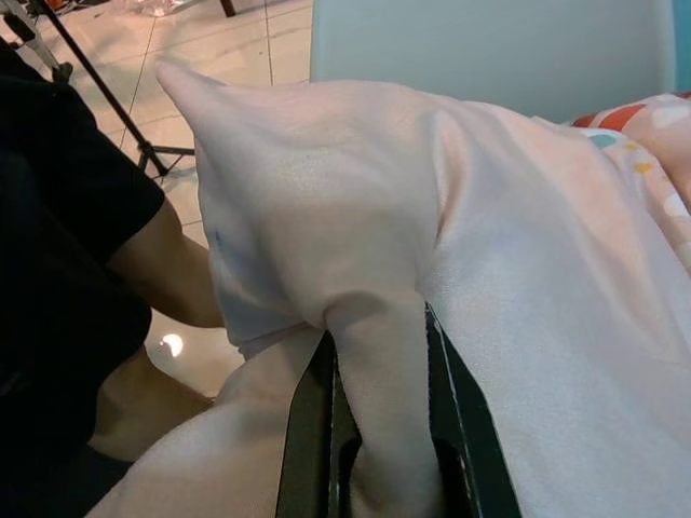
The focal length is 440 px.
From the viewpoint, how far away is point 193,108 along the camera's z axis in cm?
12.7

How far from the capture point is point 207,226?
0.13m

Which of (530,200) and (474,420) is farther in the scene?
(530,200)

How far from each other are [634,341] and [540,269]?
0.100 ft

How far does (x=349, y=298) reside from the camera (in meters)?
0.08

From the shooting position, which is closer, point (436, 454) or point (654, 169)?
point (436, 454)

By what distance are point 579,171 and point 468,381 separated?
129 mm

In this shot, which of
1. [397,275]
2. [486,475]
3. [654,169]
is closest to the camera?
[486,475]

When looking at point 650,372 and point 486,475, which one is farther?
point 650,372

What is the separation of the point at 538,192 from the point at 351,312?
101mm

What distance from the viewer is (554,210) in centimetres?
14.4

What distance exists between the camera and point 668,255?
147 mm

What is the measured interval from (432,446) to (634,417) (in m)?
0.06

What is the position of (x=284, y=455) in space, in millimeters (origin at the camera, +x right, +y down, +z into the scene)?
(-10, 30, 65)

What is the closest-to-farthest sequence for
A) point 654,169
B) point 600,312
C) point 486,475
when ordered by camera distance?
point 486,475 → point 600,312 → point 654,169

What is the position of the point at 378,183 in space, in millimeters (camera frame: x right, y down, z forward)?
(7, -16, 100)

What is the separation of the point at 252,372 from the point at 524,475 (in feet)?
0.22

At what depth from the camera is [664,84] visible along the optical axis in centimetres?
34.9

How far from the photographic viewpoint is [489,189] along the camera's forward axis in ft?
0.42

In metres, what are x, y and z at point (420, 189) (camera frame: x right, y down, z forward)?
(0.018, -0.017, 0.112)

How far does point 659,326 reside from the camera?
123mm

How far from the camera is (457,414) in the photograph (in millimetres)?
68

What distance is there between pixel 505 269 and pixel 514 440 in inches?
1.75
